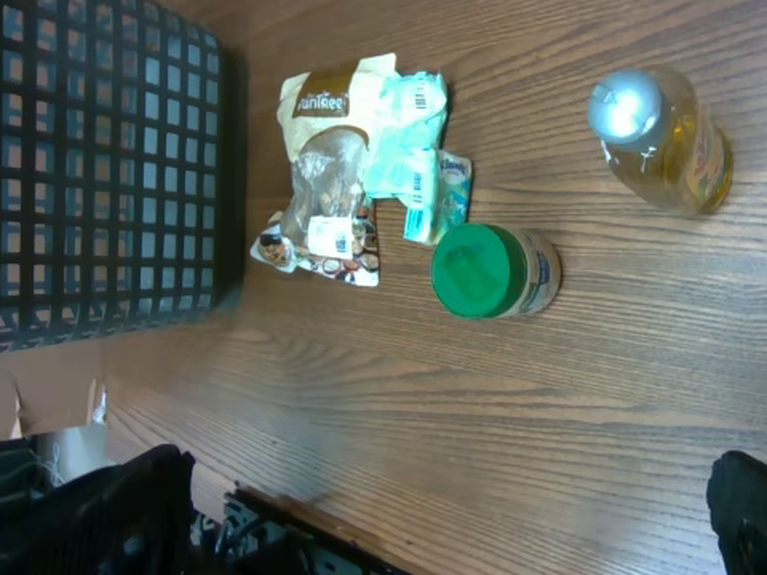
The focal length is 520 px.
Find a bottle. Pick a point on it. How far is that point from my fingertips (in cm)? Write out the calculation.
Where the fingertips would meet: at (462, 475), depth ~ 9.5 cm
Bottle: at (665, 144), depth ~ 23.1 cm
Ahead = object depth - fingertip depth = 23.1 - 9.5 = 13.6 cm
Right of the fingertips ~ 9.1 cm
Down from the fingertips ~ -9.8 cm
Distance = sqrt(ahead**2 + right**2 + down**2) = sqrt(13.6**2 + 9.1**2 + (-9.8)**2) = 19.1 cm
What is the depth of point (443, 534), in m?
0.47
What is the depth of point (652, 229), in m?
0.37
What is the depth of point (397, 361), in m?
0.50
